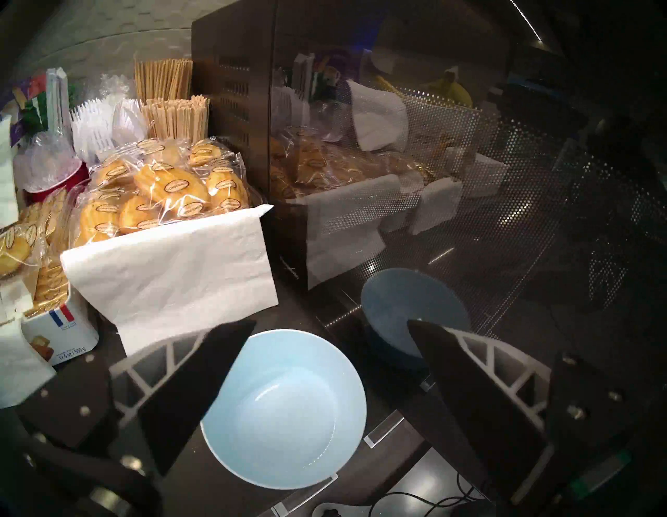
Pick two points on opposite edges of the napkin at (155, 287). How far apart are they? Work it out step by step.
Physical size ~ 16.3 cm
Opposite edges: (91, 304), (268, 259)
Apparent size = sqrt((268 - 91)**2 + (304 - 259)**2) = 183 px
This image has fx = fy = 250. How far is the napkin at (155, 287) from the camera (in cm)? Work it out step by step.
Distance from the camera = focal length * physical size / apparent size = 250 * 16.3 / 183 = 22.3 cm
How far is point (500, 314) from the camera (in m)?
0.139
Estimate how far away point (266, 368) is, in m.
0.218
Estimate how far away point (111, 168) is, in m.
0.238
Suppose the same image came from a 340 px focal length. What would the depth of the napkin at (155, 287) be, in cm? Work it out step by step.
Distance from the camera = focal length * physical size / apparent size = 340 * 16.3 / 183 = 30.3 cm
